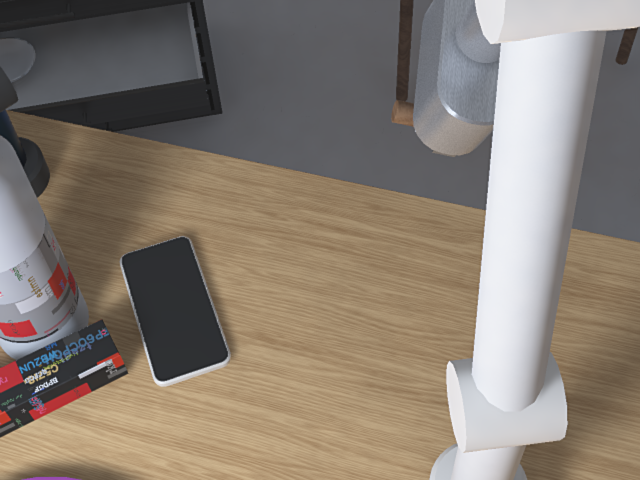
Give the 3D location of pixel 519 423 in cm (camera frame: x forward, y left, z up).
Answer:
(61.6, -12.9, -11.8)

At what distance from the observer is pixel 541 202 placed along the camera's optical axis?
1.594 feet

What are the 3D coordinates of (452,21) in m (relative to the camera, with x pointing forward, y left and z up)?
(0.710, -0.099, 0.163)

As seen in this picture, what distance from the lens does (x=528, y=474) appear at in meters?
0.82

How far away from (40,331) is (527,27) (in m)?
0.58

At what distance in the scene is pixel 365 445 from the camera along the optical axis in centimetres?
83.7

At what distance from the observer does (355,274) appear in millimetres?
937

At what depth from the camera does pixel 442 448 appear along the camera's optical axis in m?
0.83

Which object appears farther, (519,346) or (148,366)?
(148,366)

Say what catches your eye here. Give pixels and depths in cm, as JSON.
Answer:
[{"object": "phone", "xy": [174, 311], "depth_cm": 91.0}]

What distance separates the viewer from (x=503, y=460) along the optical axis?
0.67 m

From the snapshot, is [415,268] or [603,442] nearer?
[603,442]

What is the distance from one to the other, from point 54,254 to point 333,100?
1.48 meters

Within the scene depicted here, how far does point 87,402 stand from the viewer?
34.23 inches

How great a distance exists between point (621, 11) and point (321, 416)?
20.96 inches

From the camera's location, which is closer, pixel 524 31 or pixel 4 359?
pixel 524 31

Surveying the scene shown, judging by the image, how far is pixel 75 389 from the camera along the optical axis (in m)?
0.86

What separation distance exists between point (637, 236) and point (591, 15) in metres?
1.68
